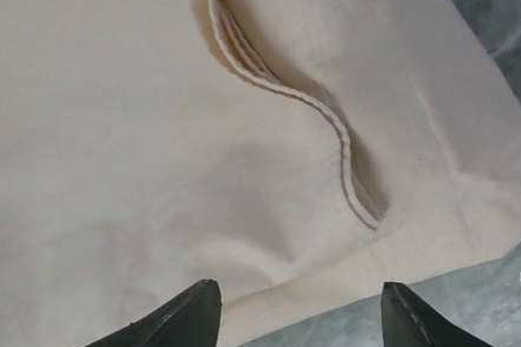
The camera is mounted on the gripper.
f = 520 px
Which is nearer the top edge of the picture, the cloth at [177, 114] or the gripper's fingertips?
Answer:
The cloth at [177, 114].
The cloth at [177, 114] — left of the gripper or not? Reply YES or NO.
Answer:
YES.
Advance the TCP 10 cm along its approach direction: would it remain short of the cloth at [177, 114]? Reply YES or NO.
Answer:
YES.
